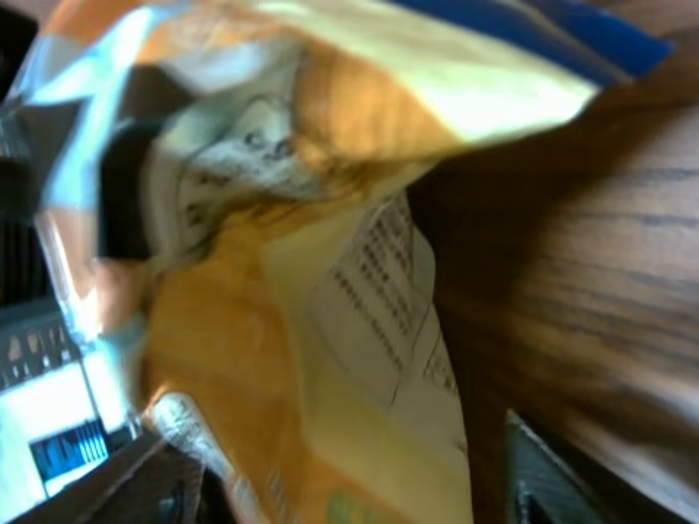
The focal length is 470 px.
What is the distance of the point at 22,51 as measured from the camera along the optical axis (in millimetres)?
189

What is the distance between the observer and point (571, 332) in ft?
0.306

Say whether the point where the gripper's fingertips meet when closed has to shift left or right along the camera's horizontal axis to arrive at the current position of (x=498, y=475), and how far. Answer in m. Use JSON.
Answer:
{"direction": "right", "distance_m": 0.039}

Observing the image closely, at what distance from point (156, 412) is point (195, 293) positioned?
0.017 meters

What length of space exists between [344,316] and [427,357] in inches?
1.33

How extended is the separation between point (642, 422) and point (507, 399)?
0.032 meters

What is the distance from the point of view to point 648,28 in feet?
0.227

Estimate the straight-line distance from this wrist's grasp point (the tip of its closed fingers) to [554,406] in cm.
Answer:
4.5

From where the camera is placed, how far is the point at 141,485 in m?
0.069

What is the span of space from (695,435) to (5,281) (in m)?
0.211

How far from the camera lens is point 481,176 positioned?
10.4cm

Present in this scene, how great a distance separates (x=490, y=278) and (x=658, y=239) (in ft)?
0.127

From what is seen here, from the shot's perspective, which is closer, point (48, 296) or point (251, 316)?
point (251, 316)

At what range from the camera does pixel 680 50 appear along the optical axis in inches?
2.62

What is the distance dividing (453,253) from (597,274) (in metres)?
0.037

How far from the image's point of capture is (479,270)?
0.111 meters

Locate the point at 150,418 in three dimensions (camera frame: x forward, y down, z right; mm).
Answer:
(65, 22, -28)

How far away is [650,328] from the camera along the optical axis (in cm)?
8.0

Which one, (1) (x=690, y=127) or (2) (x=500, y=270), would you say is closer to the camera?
(1) (x=690, y=127)

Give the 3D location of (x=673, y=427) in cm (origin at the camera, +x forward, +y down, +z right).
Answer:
(8.0, 2.8, 5.5)

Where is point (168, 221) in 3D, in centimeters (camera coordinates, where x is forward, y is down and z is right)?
(6.6, -0.6, -2.5)

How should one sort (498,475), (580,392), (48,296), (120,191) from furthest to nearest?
(48,296), (498,475), (580,392), (120,191)

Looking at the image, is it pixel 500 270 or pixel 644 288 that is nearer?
pixel 644 288

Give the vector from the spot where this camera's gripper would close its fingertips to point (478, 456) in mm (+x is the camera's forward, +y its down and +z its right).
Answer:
(32, 18, 35)

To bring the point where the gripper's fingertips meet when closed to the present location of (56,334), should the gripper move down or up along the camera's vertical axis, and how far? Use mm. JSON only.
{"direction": "down", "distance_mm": 55}

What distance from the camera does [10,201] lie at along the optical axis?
0.170 m

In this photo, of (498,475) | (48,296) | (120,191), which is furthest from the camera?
(48,296)
